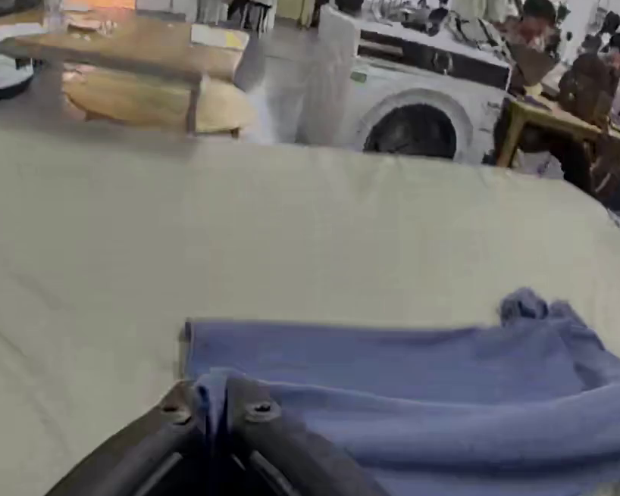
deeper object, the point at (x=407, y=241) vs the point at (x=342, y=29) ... point at (x=342, y=29)
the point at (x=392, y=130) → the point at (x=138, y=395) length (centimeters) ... 124.3
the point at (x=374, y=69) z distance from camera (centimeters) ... 125.2
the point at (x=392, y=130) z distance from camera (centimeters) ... 141.0
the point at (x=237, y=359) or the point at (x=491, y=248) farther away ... point at (x=491, y=248)
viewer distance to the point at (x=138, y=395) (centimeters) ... 37.7
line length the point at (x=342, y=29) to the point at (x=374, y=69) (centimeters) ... 18.3
